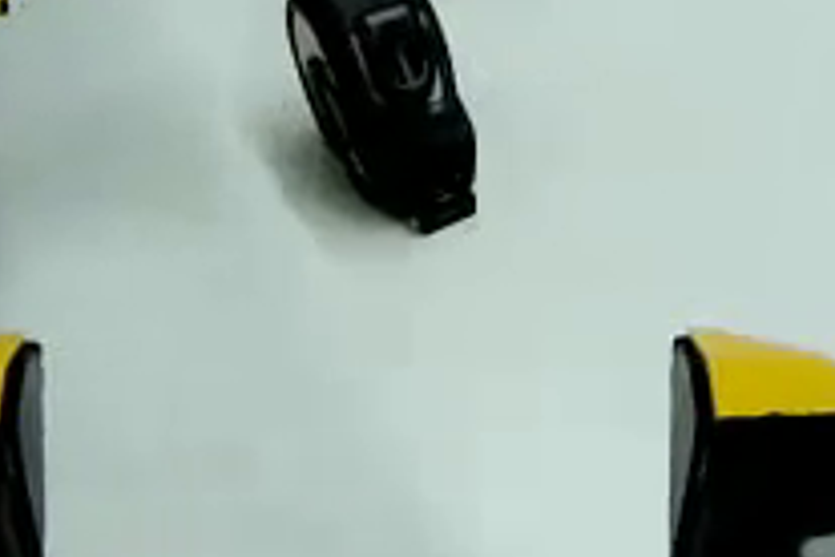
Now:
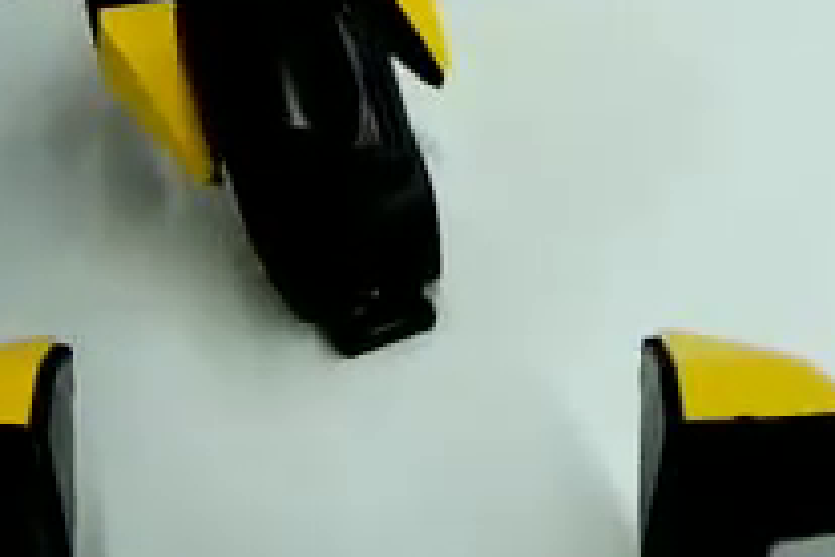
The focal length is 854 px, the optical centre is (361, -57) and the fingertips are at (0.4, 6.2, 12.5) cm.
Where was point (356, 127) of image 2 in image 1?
[429, 101]
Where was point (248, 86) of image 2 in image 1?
[350, 85]
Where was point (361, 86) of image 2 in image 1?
[432, 72]
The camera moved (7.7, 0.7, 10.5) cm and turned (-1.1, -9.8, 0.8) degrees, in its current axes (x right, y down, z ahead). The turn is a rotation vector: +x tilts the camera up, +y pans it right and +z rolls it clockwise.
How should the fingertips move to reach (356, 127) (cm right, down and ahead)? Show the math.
Match in image 1: (429, 101)
Lens distortion: small
With the camera's turn undone = (429, 101) rotated by (1.1, 9.8, -0.8) degrees = (581, 86)
Disparity in x = 581 - 356 = 225 px
Pixels from centre = 581 - 361 = 220 px
Depth = (focal length · move right - pixels from centre · move ahead) / disparity = (854 · 7.7 - 220 · 10.5) / 225 = (6575.8 - 2310) / 225 = 4265.8 / 225 = 19.0 cm
Right of the camera = (x - centre x) · depth / focal length = (356 - 361) · 19.0 / 854 = -0.1 cm
Down from the camera = (y - centre y) · depth / focal length = (127 - (-57)) · 19.0 / 854 = 4.1 cm
Offset = (right, down, depth) - fingertips = (-0.1, 4.1, 19.0) - (0.4, 6.2, 12.5) = (-0.5, -2.1, 6.5) cm
Between the fingers? no
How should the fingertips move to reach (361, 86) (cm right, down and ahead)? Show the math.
Match in image 1: (432, 72)
Lens distortion: small
With the camera's turn undone = (432, 72) rotated by (1.1, 9.8, -0.8) degrees = (584, 57)
Disparity in x = 584 - 361 = 223 px
Pixels from centre = 584 - 361 = 223 px
Depth = (focal length · move right - pixels from centre · move ahead) / disparity = (854 · 7.7 - 223 · 10.5) / 223 = (6575.8 - 2341.5) / 223 = 4234.3 / 223 = 19.0 cm
Right of the camera = (x - centre x) · depth / focal length = (361 - 361) · 19.0 / 854 = 0.0 cm
Down from the camera = (y - centre y) · depth / focal length = (86 - (-57)) · 19.0 / 854 = 3.2 cm
Offset = (right, down, depth) - fingertips = (0.0, 3.2, 19.0) - (0.4, 6.2, 12.5) = (-0.4, -3.0, 6.5) cm
Between the fingers? no
